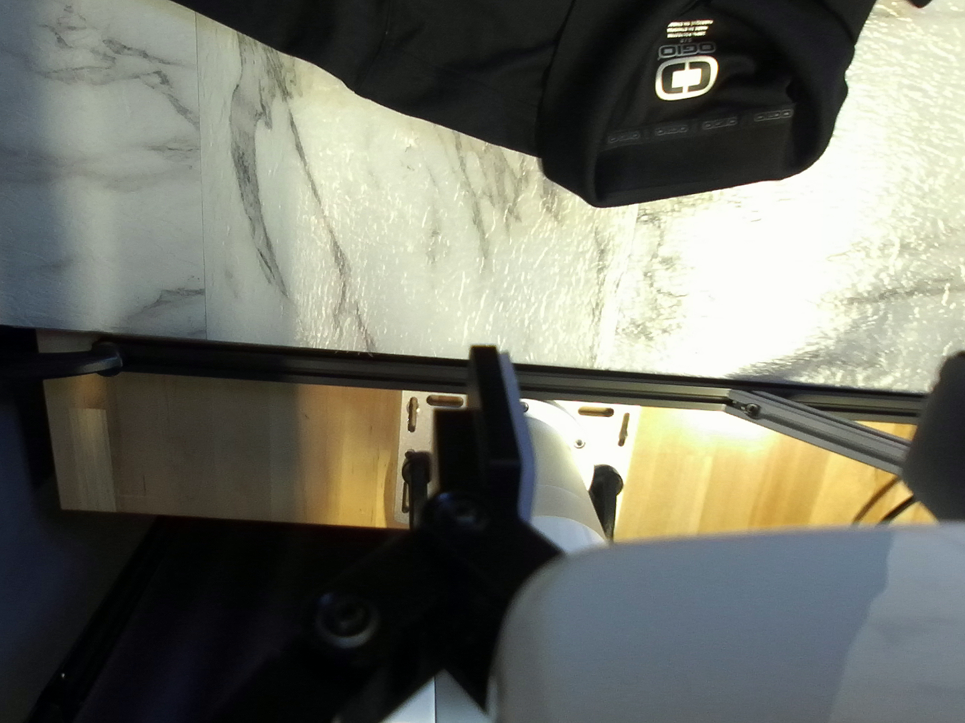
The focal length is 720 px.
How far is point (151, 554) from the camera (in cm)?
89.4
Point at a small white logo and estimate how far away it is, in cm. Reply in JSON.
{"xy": [688, 73], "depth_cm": 47.1}
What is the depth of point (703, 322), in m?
0.537
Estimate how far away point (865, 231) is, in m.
0.508
